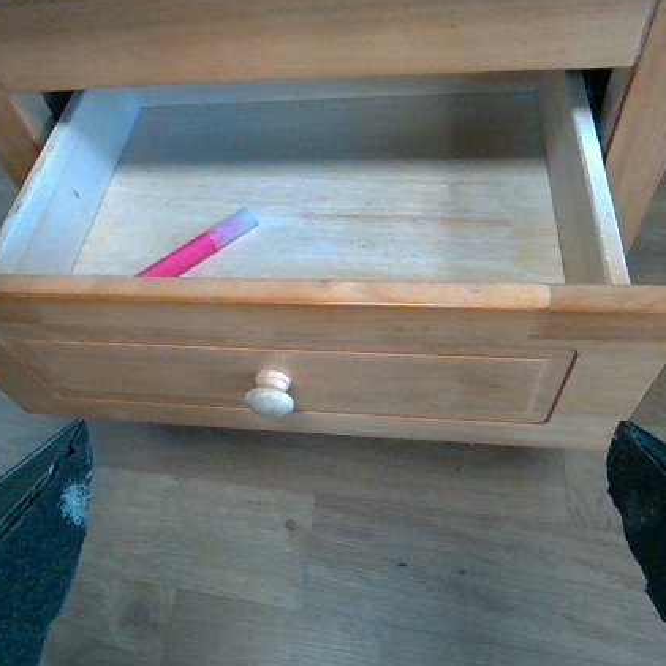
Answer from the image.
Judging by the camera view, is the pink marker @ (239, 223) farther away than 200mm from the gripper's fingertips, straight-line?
yes
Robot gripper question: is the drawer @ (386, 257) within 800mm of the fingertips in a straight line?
yes
